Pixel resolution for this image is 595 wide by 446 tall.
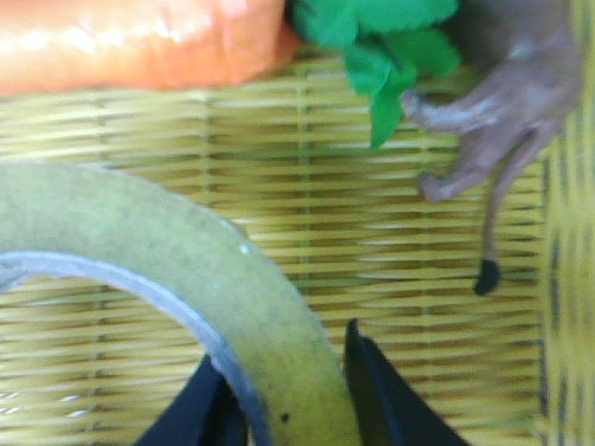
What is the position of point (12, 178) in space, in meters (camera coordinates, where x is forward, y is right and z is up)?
(0.091, -0.045, 0.007)

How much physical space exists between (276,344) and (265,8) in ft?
0.313

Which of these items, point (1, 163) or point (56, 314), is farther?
point (56, 314)

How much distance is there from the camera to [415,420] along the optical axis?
82mm

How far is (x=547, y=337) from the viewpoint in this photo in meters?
0.189

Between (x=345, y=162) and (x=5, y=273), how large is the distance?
0.383 ft

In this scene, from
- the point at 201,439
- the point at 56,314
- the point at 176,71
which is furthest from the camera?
the point at 56,314

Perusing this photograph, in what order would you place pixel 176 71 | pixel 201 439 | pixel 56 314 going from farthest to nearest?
pixel 56 314 > pixel 176 71 > pixel 201 439

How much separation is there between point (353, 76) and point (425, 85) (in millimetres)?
26

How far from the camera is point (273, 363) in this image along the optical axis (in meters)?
0.093

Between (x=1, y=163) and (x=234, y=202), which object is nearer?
(x=1, y=163)

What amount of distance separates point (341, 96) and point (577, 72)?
2.75 inches

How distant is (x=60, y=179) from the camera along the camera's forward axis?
0.092 meters

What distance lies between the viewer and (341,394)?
9.2 centimetres

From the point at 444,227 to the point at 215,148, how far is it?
80 millimetres

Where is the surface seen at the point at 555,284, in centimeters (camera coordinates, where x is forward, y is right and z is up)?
(18.7, 8.1, -1.9)

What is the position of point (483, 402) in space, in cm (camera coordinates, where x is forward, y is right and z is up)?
(19.3, 6.1, -5.9)

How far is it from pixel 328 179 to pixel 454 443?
12.7cm

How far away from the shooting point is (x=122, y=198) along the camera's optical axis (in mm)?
92

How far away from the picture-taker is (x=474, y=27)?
0.547ft

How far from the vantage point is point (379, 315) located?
0.193m

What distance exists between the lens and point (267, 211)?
19.4cm

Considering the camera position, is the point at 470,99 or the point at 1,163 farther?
the point at 470,99
